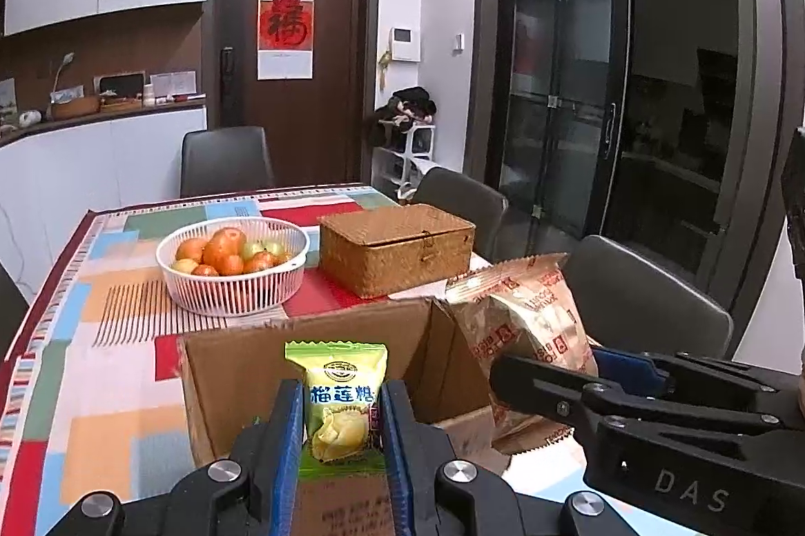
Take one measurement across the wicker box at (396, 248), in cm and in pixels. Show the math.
Actual size ~ 28.3 cm
Endpoints: (319, 261), (474, 237)
Size in pixels = sqrt((474 - 319)**2 + (261 - 237)**2) = 157 px
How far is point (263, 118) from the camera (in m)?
2.361
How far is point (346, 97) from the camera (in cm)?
246.7
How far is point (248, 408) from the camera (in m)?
0.364
